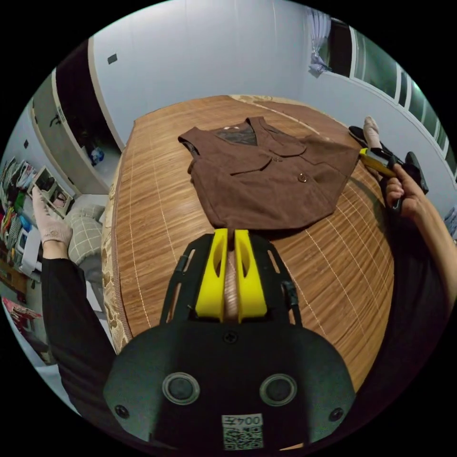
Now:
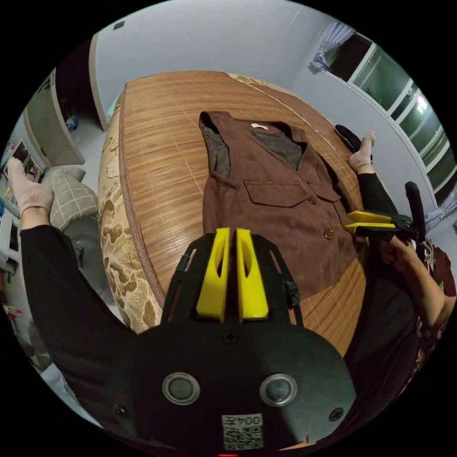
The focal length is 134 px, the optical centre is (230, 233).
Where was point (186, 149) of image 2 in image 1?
[165, 195]
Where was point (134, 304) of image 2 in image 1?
[117, 337]
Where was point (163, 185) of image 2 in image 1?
[140, 238]
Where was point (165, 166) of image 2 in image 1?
[144, 218]
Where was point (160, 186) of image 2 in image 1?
[138, 239]
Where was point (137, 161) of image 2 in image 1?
[125, 212]
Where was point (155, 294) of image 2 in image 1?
[128, 334]
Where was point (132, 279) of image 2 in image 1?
[115, 318]
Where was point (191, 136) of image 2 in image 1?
[173, 179]
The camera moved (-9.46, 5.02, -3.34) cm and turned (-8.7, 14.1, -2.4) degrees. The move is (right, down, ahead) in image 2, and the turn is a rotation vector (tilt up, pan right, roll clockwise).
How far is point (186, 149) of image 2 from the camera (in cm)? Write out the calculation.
Same point in image 1: (165, 195)
Lens distortion: too large to triangulate
Depth ≈ 22.9 cm
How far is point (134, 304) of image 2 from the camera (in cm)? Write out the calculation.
Same point in image 1: (117, 337)
Lens distortion: too large to triangulate
Depth ≈ 13.5 cm
